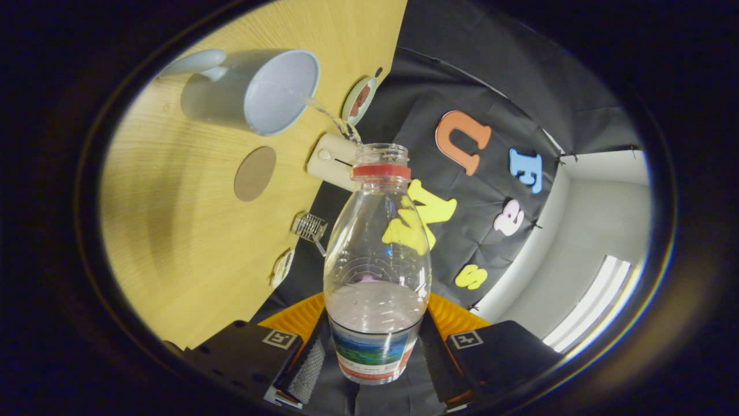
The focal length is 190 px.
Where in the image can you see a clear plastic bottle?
[376,253]

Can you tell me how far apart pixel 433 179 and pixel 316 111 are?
0.644m

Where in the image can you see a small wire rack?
[310, 227]

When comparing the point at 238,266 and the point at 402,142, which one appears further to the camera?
the point at 402,142

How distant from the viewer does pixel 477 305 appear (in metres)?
1.296

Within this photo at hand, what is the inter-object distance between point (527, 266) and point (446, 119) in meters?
1.556

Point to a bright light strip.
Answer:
(592,297)

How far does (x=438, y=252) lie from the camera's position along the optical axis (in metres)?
0.987

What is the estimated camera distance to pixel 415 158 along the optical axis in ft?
2.600

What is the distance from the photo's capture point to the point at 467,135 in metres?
0.772

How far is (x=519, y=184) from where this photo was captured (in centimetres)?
89.7

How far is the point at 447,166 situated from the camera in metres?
0.822

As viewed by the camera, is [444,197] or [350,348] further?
[444,197]

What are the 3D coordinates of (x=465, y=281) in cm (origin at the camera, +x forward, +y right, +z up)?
(110.4, 61.2, -51.0)

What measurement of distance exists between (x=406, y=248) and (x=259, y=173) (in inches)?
12.16

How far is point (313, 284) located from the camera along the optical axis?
985mm

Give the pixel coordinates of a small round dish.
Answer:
[359, 100]

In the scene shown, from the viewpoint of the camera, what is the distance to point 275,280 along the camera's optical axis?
0.640m

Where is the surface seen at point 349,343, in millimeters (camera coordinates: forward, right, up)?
(84, -15, -85)

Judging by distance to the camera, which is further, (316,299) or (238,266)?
(238,266)

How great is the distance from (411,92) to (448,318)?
92.7cm
